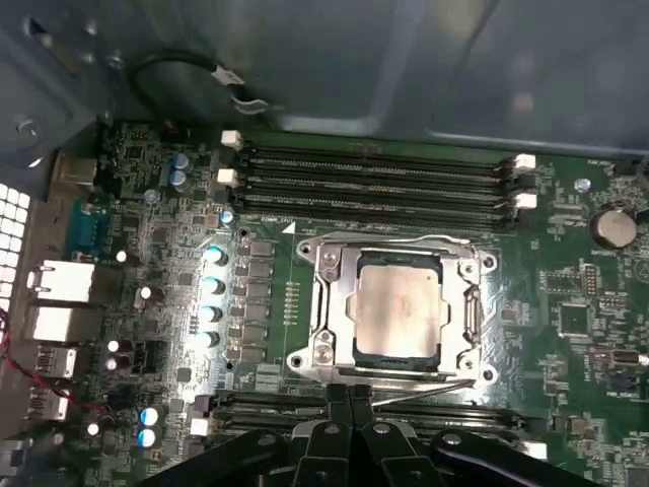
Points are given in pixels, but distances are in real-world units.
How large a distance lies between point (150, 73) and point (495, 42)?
138mm

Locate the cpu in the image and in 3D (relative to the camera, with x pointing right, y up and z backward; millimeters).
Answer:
(398, 309), at (36, -30, -193)

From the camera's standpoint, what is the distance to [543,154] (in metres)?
0.219

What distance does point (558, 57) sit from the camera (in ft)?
0.480

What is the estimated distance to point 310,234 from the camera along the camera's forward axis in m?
0.206

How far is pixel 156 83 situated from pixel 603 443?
26.9 centimetres

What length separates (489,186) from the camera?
210 mm

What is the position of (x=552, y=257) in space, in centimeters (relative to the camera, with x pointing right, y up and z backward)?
(12.0, -0.5, -20.8)

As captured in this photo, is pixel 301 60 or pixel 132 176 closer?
pixel 301 60

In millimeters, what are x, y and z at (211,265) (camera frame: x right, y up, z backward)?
(-55, -9, -201)

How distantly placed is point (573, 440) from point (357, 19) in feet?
0.692

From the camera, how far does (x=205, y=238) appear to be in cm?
20.4

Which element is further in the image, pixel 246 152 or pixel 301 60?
pixel 246 152

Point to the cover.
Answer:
[335,305]

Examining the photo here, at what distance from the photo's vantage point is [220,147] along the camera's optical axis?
0.213 metres

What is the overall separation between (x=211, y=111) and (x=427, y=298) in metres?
0.142

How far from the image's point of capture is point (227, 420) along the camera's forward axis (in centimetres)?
18.5

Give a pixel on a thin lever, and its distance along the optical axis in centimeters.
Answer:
(431, 392), 19.2 centimeters

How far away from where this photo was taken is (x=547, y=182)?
0.215 m
